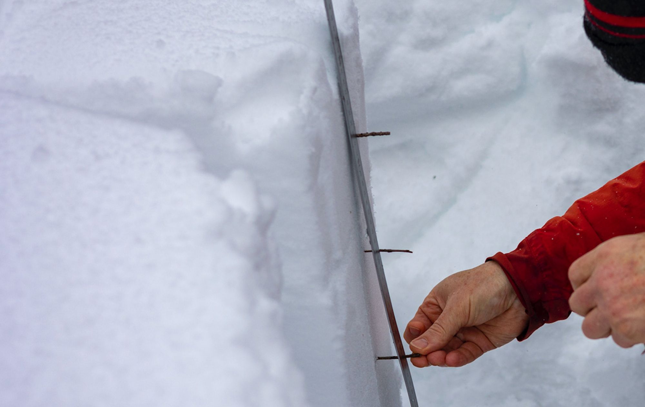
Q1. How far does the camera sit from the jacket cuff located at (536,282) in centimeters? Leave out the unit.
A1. 72.3

